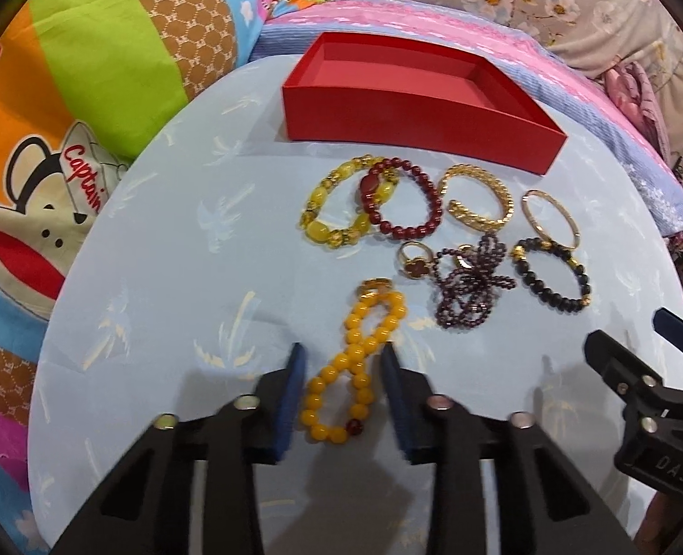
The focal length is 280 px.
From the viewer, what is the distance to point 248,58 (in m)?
0.351

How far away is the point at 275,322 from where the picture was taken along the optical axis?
0.433 feet

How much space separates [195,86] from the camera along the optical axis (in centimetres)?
25.6

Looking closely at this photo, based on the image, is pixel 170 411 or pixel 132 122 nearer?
pixel 170 411

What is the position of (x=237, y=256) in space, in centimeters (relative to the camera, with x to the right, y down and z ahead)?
(-5.8, -1.2, 14.9)

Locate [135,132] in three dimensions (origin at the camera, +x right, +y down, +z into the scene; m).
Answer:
(-0.213, -0.150, 0.201)

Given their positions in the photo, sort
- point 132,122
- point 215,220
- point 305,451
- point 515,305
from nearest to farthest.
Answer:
point 305,451
point 515,305
point 215,220
point 132,122

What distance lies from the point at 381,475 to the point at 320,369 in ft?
0.187

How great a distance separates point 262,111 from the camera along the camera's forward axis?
229mm

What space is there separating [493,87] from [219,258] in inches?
14.81

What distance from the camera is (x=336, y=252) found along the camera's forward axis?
15.2 centimetres

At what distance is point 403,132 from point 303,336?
164 mm

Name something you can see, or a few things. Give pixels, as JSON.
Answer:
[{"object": "yellow bead bracelet", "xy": [355, 368]}]

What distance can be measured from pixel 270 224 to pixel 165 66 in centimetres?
25.7

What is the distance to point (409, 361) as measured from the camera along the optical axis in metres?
0.125

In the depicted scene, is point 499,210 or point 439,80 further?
point 439,80

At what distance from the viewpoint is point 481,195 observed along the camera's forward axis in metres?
0.180

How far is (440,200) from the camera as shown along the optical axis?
168 mm
